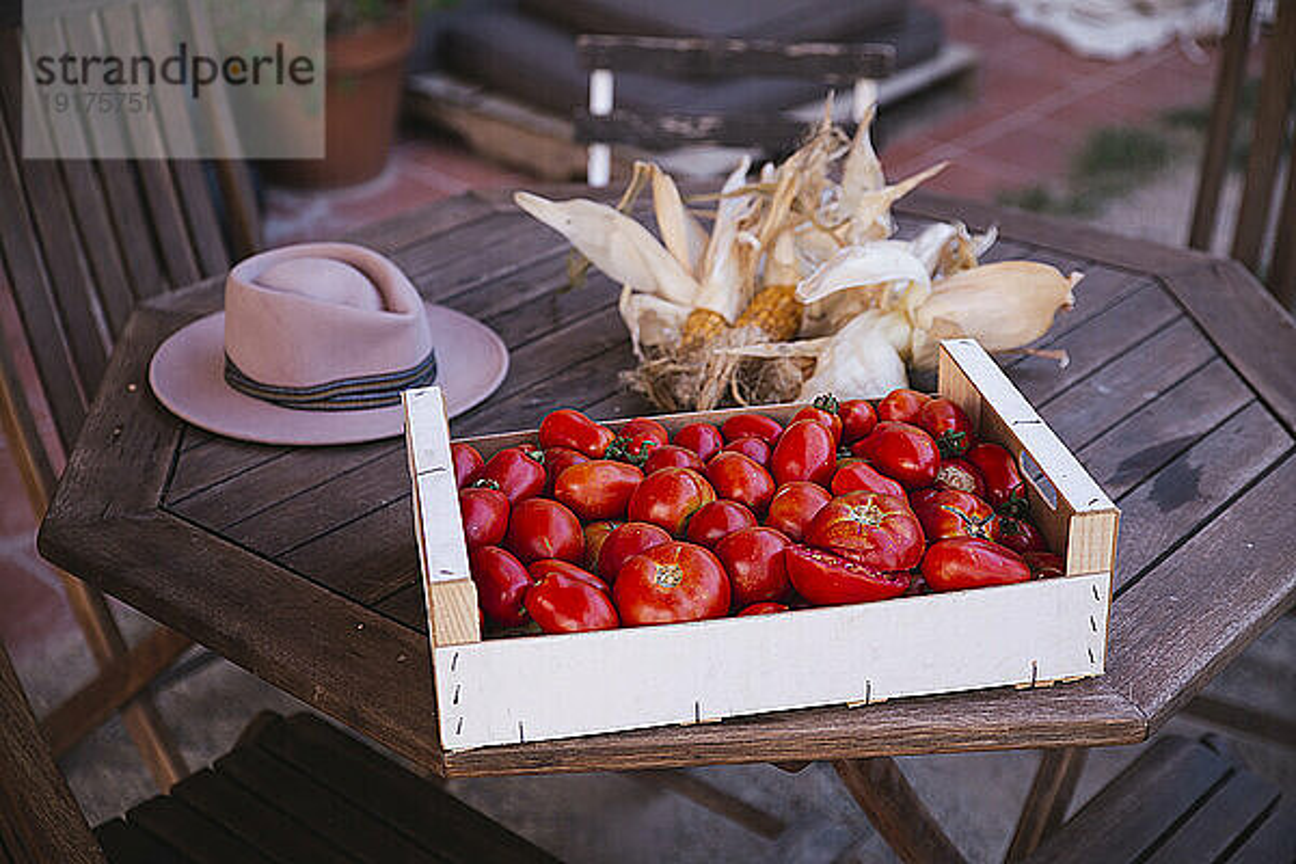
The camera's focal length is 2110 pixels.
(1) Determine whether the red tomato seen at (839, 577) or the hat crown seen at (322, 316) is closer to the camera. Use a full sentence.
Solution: In the depth comparison of the red tomato seen at (839, 577) and the hat crown seen at (322, 316), the closer one is the red tomato.
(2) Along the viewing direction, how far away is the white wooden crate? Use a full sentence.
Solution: In this image, the depth of the white wooden crate is roughly 1.43 m.
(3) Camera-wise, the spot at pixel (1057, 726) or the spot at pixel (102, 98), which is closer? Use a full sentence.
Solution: Comparing the spot at pixel (1057, 726) and the spot at pixel (102, 98), the smaller distance from the camera belongs to the spot at pixel (1057, 726).
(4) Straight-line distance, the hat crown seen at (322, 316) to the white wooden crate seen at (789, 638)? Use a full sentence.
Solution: The 3D distance between the hat crown seen at (322, 316) and the white wooden crate seen at (789, 638) comes to 0.58 m.
